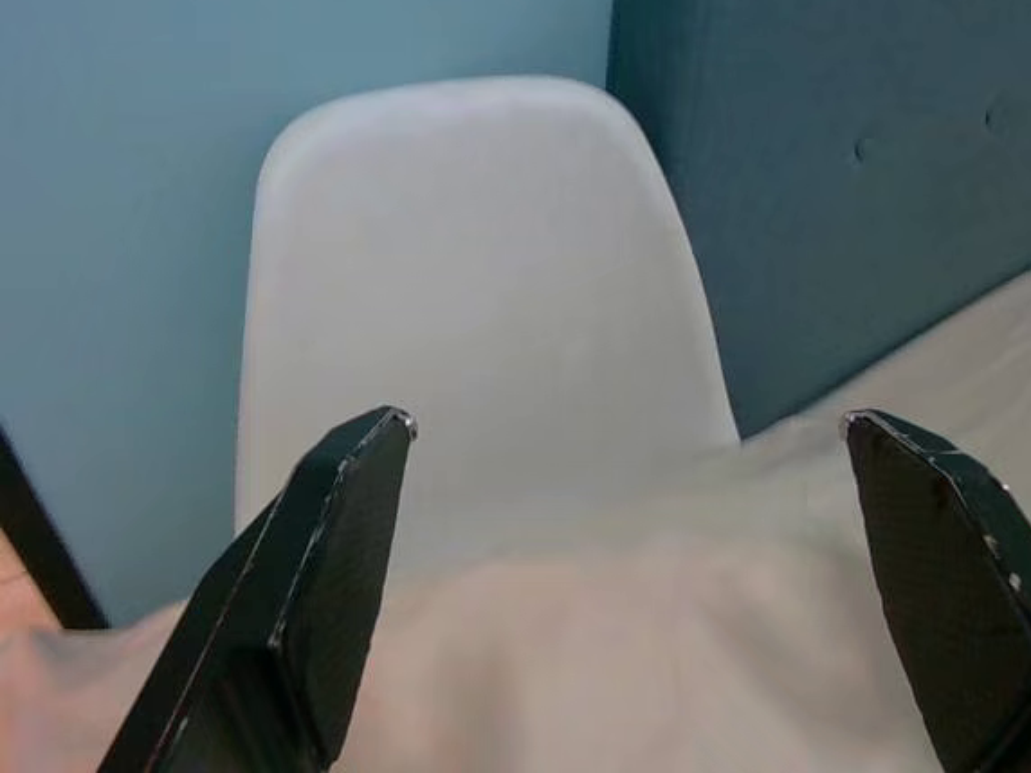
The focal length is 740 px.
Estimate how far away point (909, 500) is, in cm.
9.2
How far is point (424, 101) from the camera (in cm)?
46.4
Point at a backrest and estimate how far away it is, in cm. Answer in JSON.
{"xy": [471, 249], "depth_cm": 48.2}
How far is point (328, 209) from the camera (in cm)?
43.6
